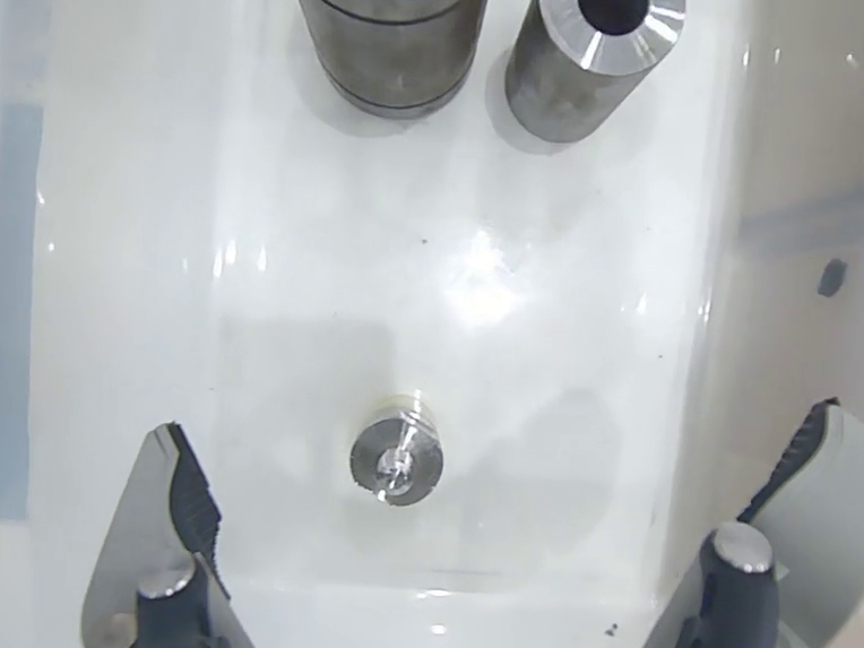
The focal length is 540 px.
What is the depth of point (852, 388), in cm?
13.2
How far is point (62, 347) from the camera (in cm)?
17.4
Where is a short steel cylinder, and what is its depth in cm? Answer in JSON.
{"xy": [605, 15], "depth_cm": 13.8}
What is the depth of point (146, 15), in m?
0.16
